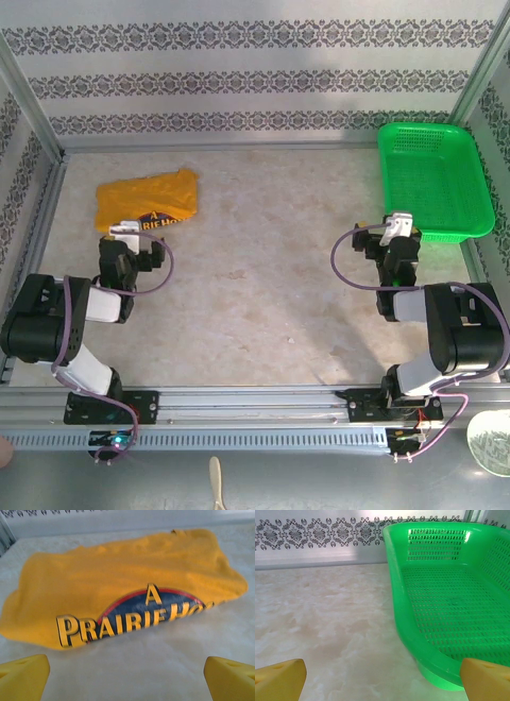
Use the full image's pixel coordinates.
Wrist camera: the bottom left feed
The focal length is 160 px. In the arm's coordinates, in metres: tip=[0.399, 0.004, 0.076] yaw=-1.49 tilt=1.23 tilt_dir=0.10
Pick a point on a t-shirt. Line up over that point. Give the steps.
T-shirt: pixel (119, 577)
Where the gripper would land: (128, 694)
Error right in the image ~ -0.008 m
Error up in the image ~ 0.105 m
Image right, in the arm's axes = (cos(yaw), sin(yaw)) = (cos(-1.49), sin(-1.49)) = (0.081, -0.997)
Image up, in the arm's axes = (-sin(yaw), cos(yaw)) = (0.997, 0.081)
Move = error right * image right + error up * image up = -0.008 * (0.081, -0.997) + 0.105 * (0.997, 0.081) = (0.104, 0.016) m
New position = tip + move = (0.399, 0.004) + (0.104, 0.016) = (0.503, 0.020) m
Distance to move = sqrt(0.104**2 + 0.016**2) = 0.105 m
Lined up before moving (within 0.02 m)? 0.105 >= 0.02, so no
